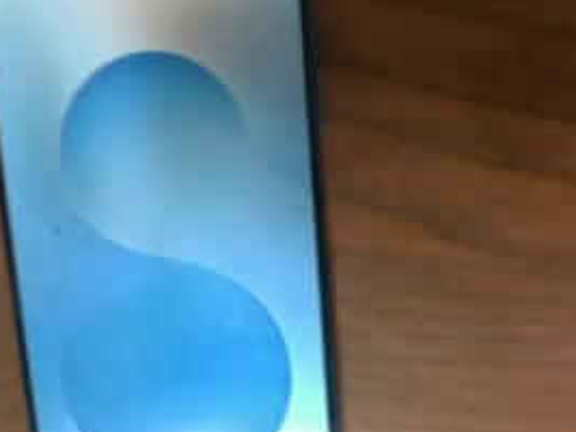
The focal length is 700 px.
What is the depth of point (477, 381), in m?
0.17
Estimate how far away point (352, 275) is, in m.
0.17
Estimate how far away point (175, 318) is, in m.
0.16
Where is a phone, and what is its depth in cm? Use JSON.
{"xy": [149, 76], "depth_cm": 15.6}
